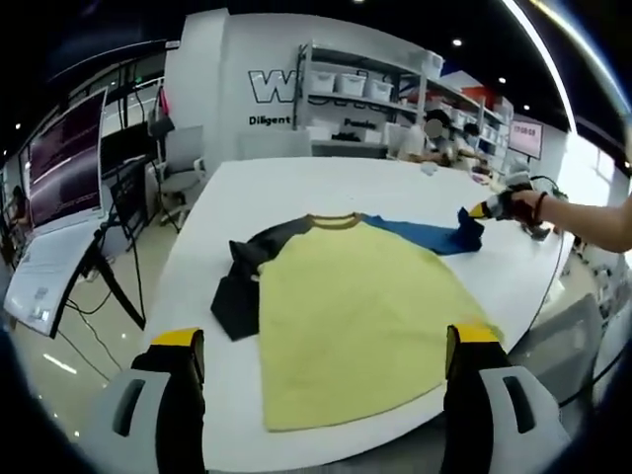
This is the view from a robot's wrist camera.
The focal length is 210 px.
The real-world distance between the white worktop near (x=296, y=188) and the black sleeve near (x=240, y=286) is approximately forty-seven centimetres.
The camera depth at the blue sleeve near (x=427, y=235) is forty-eight centimetres.
The distance between the lens and the shirt near (x=355, y=321) is twenty-seven centimetres.
The estimated distance from the shirt near (x=355, y=321) to the blue sleeve near (x=427, y=235) is thirty-two centimetres.
Straight-line distance, the spot at (x=283, y=292) to the spot at (x=143, y=258): one hundred eighty-one centimetres.
